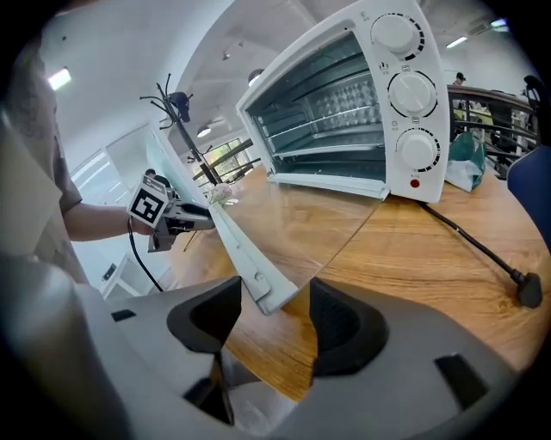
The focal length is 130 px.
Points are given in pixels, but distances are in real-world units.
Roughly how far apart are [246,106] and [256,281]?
0.384 metres

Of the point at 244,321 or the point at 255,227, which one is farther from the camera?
the point at 255,227

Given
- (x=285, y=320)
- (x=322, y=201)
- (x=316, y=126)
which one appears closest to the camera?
(x=285, y=320)

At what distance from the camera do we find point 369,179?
186 mm

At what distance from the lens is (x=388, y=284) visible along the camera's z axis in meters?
0.097

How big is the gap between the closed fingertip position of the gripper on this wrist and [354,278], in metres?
0.093

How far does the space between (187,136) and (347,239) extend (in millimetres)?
1158

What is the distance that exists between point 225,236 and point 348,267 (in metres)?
0.147

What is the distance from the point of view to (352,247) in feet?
0.490

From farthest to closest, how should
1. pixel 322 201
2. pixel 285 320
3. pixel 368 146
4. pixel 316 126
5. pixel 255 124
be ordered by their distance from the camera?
pixel 316 126
pixel 255 124
pixel 322 201
pixel 368 146
pixel 285 320

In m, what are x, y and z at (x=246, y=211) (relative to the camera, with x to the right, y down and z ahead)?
(-0.083, -0.015, 0.360)

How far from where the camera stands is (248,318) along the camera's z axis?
0.133 metres

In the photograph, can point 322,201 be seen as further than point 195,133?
No

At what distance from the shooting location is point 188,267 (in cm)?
27.6

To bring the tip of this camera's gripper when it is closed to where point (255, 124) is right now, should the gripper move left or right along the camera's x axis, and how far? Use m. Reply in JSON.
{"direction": "left", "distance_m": 0.052}

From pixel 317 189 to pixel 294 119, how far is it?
0.284m

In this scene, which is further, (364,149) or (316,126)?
(316,126)

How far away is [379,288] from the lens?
9.9cm

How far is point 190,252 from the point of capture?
0.330 meters

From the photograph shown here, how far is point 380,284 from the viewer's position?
0.101 metres

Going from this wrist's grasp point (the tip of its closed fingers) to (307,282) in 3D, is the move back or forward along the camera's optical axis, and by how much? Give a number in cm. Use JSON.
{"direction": "forward", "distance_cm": 3.4}

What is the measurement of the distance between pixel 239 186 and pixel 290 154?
373 mm

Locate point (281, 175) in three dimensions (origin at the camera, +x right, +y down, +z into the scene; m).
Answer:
(0.014, -0.124, 0.377)

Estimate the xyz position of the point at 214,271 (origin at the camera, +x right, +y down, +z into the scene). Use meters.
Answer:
(-0.119, 0.106, 0.226)

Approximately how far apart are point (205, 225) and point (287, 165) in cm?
29.7

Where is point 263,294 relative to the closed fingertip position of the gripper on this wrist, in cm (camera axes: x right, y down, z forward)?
(-0.3, 0.7, -1.6)

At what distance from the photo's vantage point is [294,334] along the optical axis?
4.01 inches
